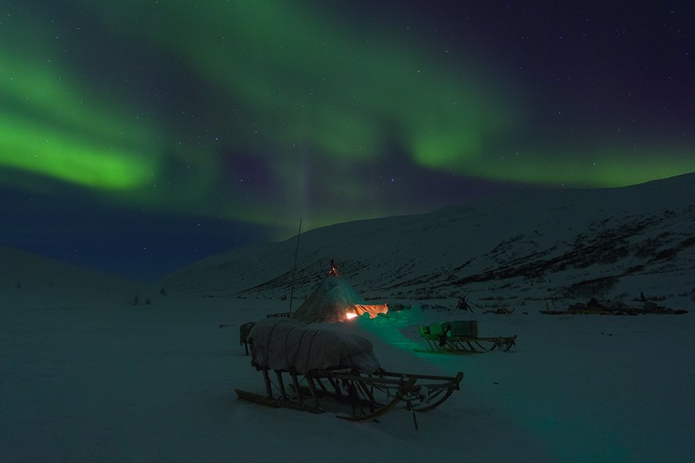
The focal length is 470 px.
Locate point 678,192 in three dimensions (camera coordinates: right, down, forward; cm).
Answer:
(5081, -598, 7024)

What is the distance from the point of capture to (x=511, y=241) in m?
77.7

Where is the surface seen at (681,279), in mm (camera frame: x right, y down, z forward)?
(24267, 3450, 33595)

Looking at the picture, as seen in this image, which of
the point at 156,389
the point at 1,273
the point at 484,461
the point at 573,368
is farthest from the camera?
the point at 1,273

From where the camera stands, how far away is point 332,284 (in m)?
29.3

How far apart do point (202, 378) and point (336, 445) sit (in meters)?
6.19

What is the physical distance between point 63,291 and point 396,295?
3379 centimetres

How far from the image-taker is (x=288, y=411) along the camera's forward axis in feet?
27.5

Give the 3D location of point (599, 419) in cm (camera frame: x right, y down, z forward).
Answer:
(460, 343, 858)

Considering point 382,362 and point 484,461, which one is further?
point 382,362

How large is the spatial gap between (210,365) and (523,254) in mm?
62656

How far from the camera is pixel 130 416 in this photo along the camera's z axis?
335 inches

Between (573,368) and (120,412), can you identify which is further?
(573,368)

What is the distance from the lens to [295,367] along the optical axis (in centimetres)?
831

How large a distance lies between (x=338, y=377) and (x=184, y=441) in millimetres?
2496

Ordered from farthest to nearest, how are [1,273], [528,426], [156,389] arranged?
[1,273] > [156,389] > [528,426]

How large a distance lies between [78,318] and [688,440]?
25.0 metres

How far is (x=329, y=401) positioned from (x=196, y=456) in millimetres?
3255

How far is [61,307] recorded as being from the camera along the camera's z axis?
27595mm

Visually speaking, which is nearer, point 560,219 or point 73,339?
point 73,339

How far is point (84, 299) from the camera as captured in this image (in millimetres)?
33705

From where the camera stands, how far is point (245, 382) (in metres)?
11.4

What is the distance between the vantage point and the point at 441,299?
43687 mm
